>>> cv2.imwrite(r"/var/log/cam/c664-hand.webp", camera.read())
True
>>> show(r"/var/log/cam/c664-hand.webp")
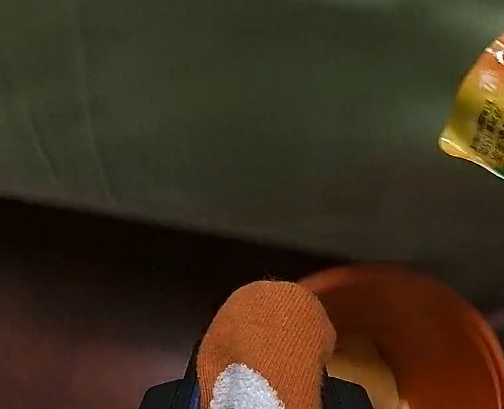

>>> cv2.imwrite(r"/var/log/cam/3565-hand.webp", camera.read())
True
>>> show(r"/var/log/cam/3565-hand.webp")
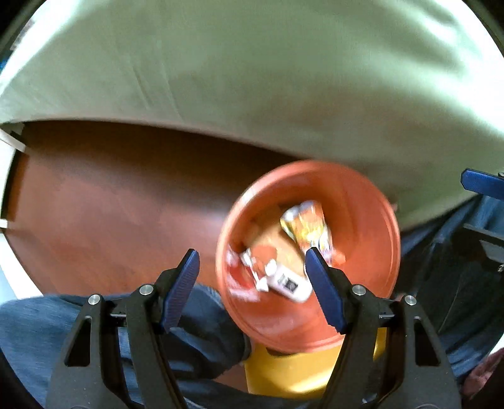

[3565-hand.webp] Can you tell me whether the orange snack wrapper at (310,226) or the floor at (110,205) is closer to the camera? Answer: orange snack wrapper
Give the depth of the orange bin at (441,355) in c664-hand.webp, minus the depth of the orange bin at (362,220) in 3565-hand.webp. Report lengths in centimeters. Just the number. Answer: 5.7
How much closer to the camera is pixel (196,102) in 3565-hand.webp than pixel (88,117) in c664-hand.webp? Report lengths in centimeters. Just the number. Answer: 2.8
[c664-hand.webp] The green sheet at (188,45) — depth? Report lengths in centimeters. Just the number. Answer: 15.9
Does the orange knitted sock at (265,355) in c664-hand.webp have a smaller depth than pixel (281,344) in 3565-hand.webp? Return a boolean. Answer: true
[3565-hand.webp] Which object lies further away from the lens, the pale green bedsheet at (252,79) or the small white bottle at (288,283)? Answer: small white bottle
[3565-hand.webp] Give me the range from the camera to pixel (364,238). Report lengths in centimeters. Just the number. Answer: 27.3
